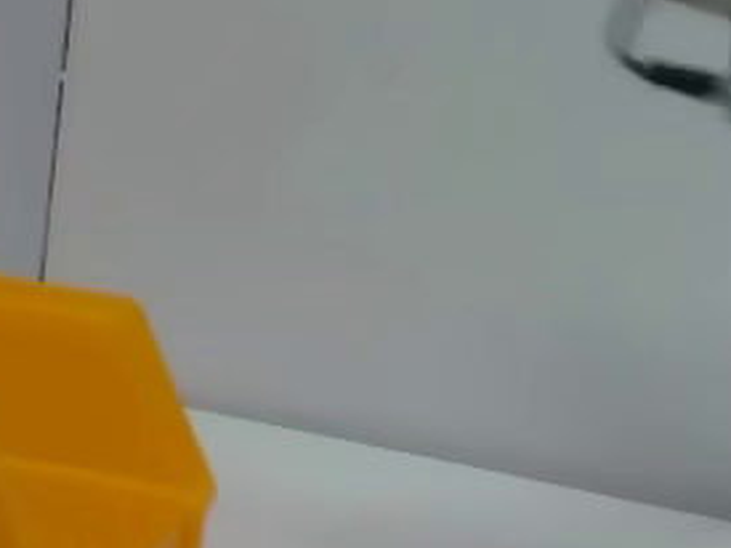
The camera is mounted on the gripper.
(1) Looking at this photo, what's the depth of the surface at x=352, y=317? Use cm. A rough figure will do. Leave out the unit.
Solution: 84
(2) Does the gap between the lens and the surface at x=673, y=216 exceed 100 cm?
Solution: no
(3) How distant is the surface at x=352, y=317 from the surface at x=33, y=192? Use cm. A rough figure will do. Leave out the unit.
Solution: 18
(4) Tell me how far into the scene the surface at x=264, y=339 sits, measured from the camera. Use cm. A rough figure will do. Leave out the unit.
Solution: 86
